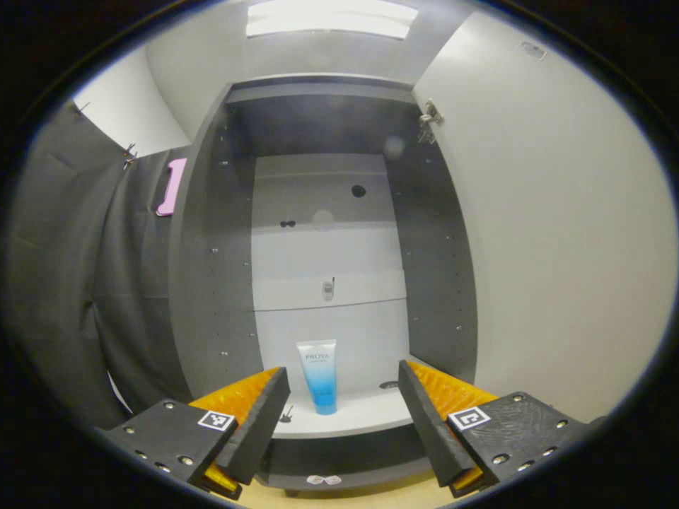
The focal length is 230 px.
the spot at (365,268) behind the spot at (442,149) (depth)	21.4 centimetres.
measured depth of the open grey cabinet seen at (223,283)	32.2 centimetres.
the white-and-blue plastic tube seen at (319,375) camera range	26.8 centimetres.
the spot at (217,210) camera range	31.6 centimetres.
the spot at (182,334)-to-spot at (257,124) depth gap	21.6 centimetres.
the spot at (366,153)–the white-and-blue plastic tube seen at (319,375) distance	62.8 centimetres.
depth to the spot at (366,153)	59.9 centimetres.
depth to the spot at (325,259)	51.5 centimetres.
